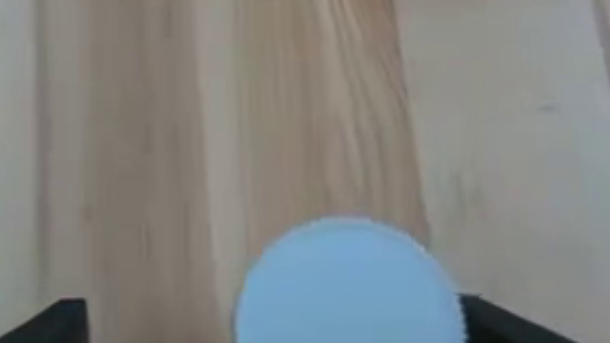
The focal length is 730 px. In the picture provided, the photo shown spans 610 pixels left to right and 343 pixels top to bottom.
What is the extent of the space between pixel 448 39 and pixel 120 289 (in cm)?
8.8

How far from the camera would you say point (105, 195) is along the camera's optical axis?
145mm

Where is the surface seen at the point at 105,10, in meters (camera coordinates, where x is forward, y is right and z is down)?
(0.158, -0.044, -0.035)

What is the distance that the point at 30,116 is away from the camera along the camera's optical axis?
5.84 inches

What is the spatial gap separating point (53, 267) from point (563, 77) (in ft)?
0.375

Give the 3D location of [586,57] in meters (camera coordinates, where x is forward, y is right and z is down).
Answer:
(0.168, 0.059, -0.024)

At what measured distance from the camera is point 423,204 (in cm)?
15.3

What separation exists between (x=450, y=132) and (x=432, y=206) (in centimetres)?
1.7

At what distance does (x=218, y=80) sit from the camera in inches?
6.15

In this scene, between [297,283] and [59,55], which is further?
[59,55]

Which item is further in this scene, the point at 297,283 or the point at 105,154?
the point at 105,154

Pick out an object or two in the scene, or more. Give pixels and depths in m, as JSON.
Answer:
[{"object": "white cap", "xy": [349, 332], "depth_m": 0.082}]

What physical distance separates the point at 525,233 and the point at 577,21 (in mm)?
50

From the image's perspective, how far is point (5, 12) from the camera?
155mm

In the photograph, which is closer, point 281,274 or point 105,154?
point 281,274

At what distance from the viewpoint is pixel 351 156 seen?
15.5cm

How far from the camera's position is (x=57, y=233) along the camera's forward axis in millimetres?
142

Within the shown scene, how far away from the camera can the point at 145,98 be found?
0.153m
